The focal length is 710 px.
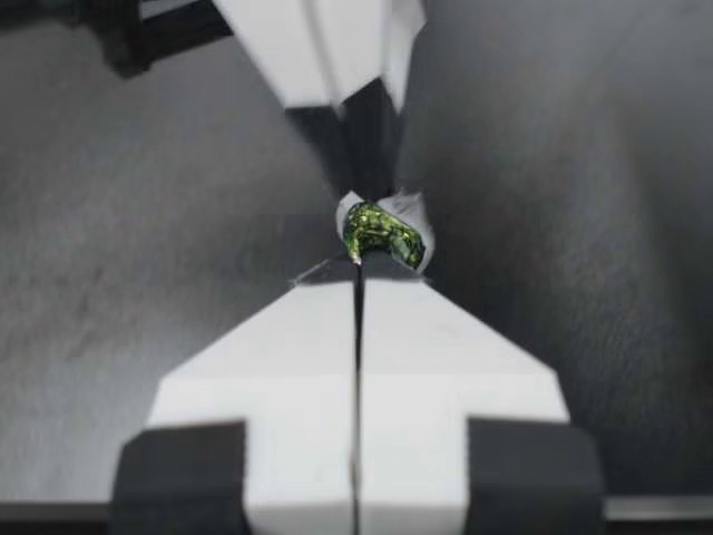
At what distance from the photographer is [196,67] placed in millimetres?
485

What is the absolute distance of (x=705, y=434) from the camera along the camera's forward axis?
32.2cm

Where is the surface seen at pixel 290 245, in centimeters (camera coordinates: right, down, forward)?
(-3.6, -1.8, 40.9)

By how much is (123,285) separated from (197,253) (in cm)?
4.8

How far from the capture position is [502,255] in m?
0.38

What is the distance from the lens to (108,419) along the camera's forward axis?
15.12 inches

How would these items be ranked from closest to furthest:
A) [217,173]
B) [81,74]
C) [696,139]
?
[696,139], [217,173], [81,74]

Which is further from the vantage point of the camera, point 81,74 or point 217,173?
point 81,74

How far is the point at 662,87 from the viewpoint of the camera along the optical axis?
40.6 cm

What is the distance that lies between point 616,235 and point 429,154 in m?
0.12

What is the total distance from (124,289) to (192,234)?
5.1cm

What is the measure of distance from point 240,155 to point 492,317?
0.19m

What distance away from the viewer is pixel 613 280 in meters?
0.36

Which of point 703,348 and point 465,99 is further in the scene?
point 465,99

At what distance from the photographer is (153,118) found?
473 mm

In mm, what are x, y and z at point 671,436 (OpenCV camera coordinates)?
(146, 73, 325)

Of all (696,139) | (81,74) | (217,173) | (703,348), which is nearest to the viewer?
(703,348)

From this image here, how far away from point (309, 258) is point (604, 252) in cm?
15.9

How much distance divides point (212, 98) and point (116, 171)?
0.08m

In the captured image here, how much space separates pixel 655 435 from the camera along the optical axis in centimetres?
32.6

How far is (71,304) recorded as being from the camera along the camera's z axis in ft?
1.38

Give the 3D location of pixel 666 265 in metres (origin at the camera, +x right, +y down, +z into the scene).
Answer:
(0.159, -0.006, 0.360)
